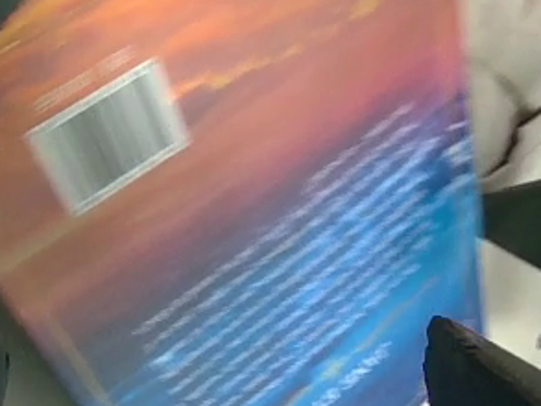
Point (178, 17) or point (161, 320): which one is farther away from the camera? Point (161, 320)
From the camera, how far is point (325, 340)? [cm] Roughly 22.5 cm
Does point (423, 10) fall at a range of less than 28 cm from the camera? Yep
Please estimate how far point (388, 24) lies from point (178, 17). [cm] Roughly 6.5 cm
does point (453, 30) sit closer to the lens than point (167, 264) does Nope
